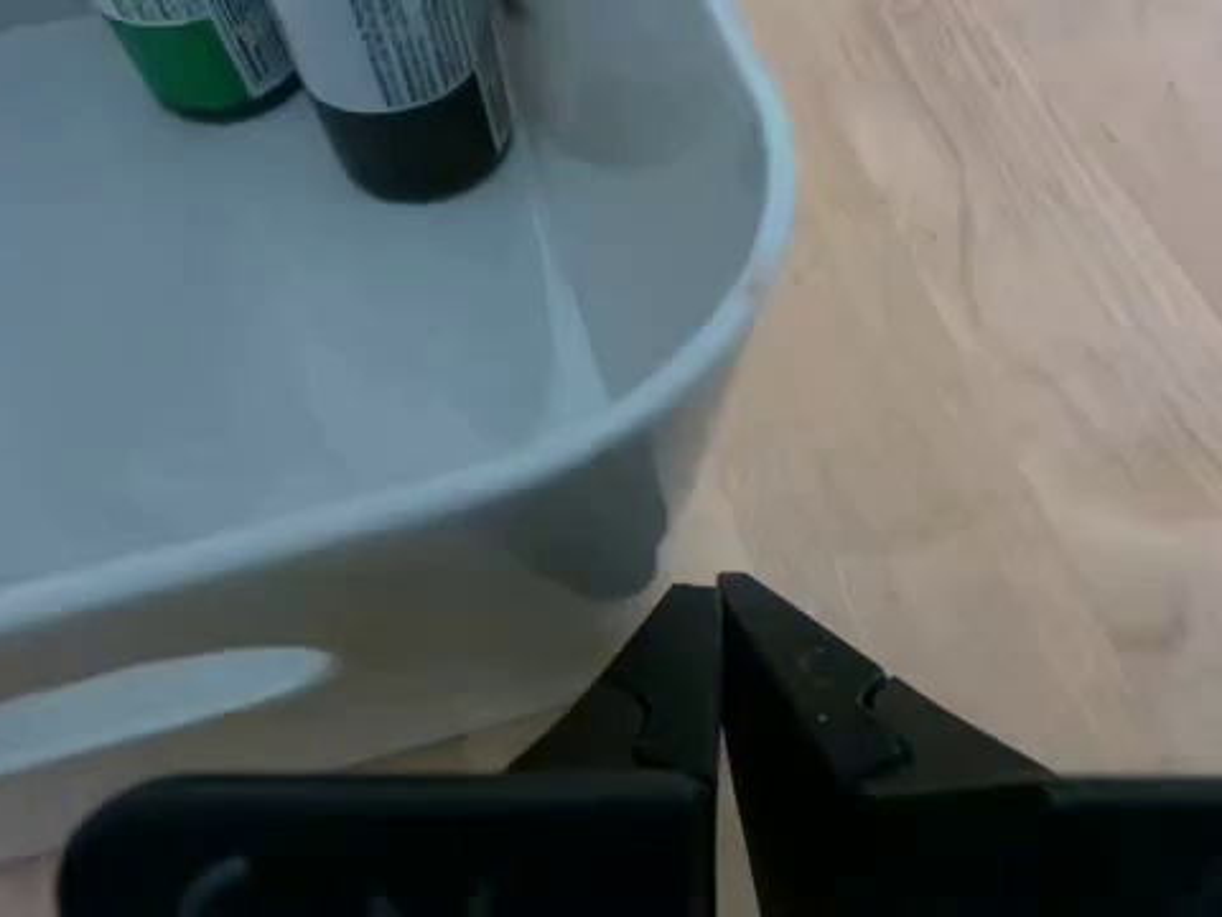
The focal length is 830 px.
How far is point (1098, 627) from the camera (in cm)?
12.1
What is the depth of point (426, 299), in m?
0.15
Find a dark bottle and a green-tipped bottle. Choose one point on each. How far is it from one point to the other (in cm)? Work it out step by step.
Dark bottle: at (395, 59), depth ≈ 14.3 cm
Green-tipped bottle: at (204, 47), depth ≈ 16.3 cm
Gap in the image plane ≈ 4.6 cm
Depth gap = 16.3 - 14.3 = 2.0 cm
Distance = √(gap in the image plane² + depth gap²) = √(4.6² + 2.0²) = 5.0 cm
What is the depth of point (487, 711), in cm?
11.4
